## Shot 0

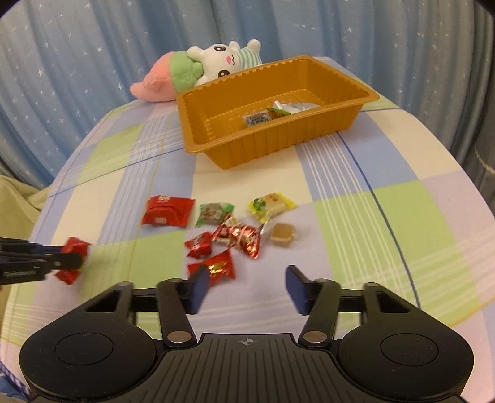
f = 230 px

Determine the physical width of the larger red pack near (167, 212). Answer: 3.5 centimeters.
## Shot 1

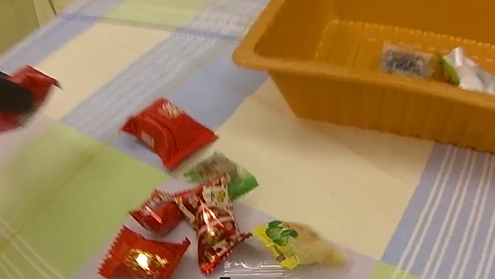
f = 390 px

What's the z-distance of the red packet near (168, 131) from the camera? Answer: 25.8 centimeters.
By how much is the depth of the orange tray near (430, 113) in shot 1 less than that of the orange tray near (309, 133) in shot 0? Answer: 7.5 centimeters.
